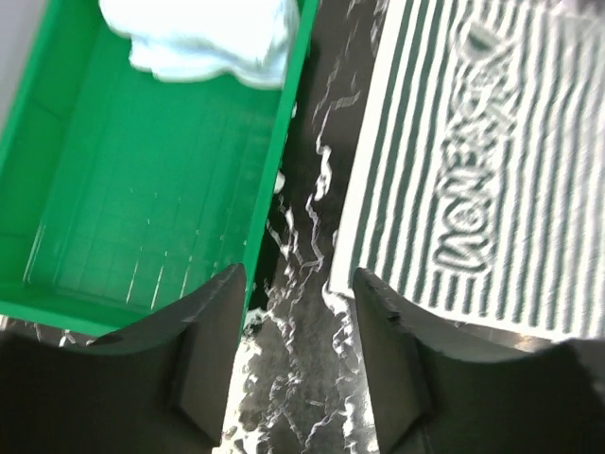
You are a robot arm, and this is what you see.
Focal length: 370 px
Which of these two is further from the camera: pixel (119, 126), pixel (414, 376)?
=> Pixel (119, 126)
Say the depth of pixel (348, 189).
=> 37.0 cm
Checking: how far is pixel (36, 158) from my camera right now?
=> 35.3 cm
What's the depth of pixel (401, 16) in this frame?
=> 39.5 cm
